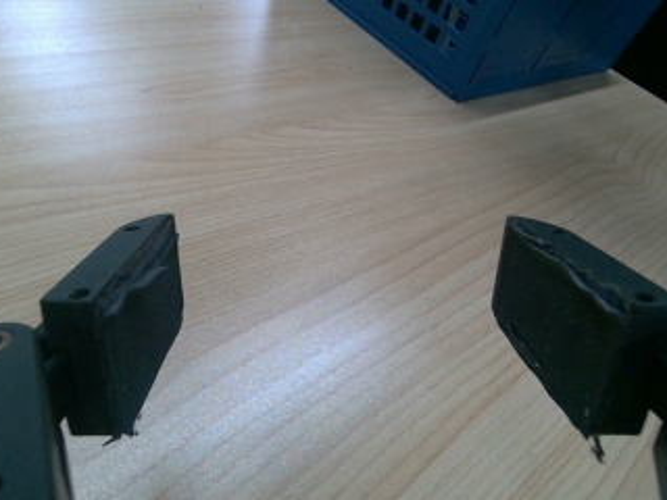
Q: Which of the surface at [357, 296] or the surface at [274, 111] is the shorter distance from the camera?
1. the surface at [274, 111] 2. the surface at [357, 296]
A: 2
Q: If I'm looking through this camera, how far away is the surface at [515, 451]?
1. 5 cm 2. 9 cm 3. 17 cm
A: 3
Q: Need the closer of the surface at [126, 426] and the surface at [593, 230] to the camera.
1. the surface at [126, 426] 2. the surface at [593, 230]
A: 1
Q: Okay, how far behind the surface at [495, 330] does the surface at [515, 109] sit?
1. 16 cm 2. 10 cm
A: 1
